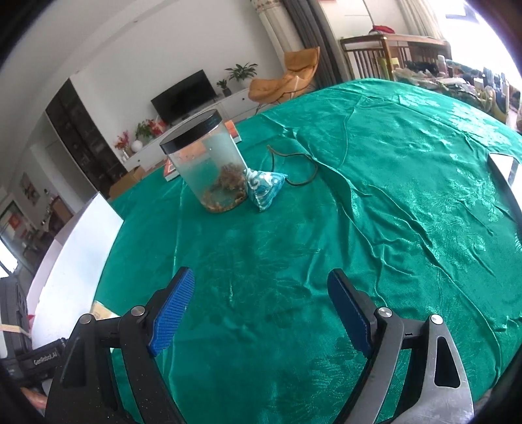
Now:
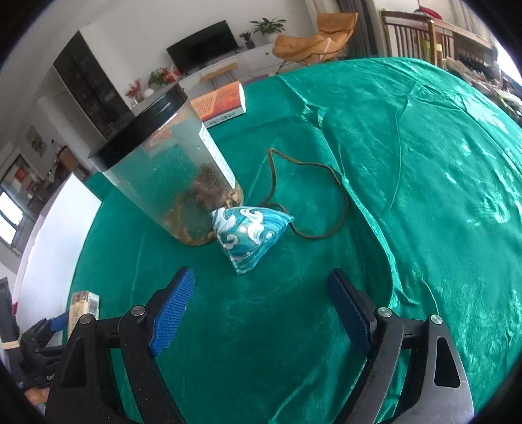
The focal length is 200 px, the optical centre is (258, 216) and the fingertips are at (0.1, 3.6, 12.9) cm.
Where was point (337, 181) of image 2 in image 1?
[309, 159]
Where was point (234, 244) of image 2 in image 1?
[257, 186]
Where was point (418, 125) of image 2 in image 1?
[360, 121]
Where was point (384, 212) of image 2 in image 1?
[339, 165]
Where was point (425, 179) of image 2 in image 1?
[364, 146]
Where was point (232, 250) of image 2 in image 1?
[256, 190]
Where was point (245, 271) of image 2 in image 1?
[264, 207]
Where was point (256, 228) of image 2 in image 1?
[268, 176]
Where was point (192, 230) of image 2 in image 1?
[222, 202]
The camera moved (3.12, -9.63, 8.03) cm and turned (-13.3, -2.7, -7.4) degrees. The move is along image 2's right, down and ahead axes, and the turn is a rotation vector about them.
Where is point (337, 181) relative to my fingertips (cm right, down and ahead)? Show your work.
Same point in image 1: (309, 159)
Lens distortion: small
With the camera's turn undone = (309, 159) rotated by (13.3, 2.7, 7.4) degrees = (336, 112)
Shift in y = 112 - 181 = -69 px
Pixels from centre = 112 - 216 = -104 px
Depth = (focal length * move down - pixels from centre * move ahead) / shift = (200 * (-9.63) - (-104) * 8.03) / (-69) = (-1926 - (-835.12)) / (-69) = -1090.88 / (-69) = 15.8 cm
Right of the camera: about 6.8 cm
Down from the camera: about -3.0 cm
Offset = (right, down, depth) - fingertips = (6.8, -3.0, 15.8) - (0.1, 3.6, 12.9) = (6.7, -6.6, 2.9) cm
Is that point where the fingertips would close? no
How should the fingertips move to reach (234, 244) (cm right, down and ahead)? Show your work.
Same point in image 1: (257, 186)
Lens distortion: small
With the camera's turn undone = (257, 186) rotated by (13.3, 2.7, 7.4) degrees = (274, 137)
Shift in y = 137 - 244 = -107 px
Pixels from centre = 137 - 216 = -79 px
Depth = (focal length * move down - pixels from centre * move ahead) / shift = (200 * (-9.63) - (-79) * 8.03) / (-107) = (-1926 - (-634.37)) / (-107) = -1291.63 / (-107) = 12.1 cm
Right of the camera = (x - centre x) * depth / focal length = (234 - 258) * 12.1 / 200 = -1.5 cm
Down from the camera = (y - centre y) * depth / focal length = (244 - 216) * 12.1 / 200 = 1.7 cm
Offset = (right, down, depth) - fingertips = (-1.5, 1.7, 12.1) - (0.1, 3.6, 12.9) = (-1.6, -1.9, -0.8) cm
Is that point where the fingertips would close? no
